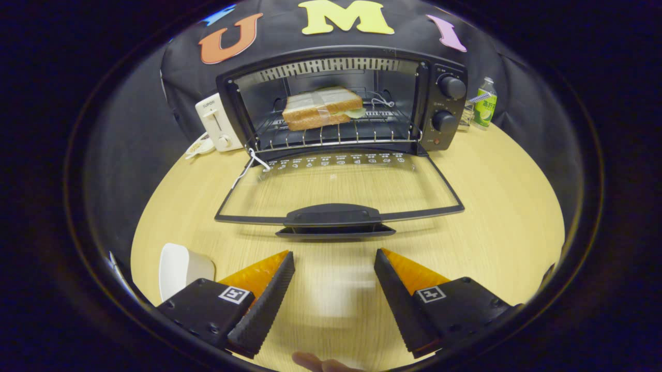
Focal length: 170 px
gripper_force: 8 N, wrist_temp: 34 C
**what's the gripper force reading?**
8 N

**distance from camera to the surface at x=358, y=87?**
0.309 metres

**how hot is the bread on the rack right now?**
Can't tell its temperature from a photo.

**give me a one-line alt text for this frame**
Fisheye view of a two-jaw gripper facing an open toaster oven with a sandwich inside, on a light wood table.

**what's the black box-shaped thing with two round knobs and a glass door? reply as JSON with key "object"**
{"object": "toaster oven"}

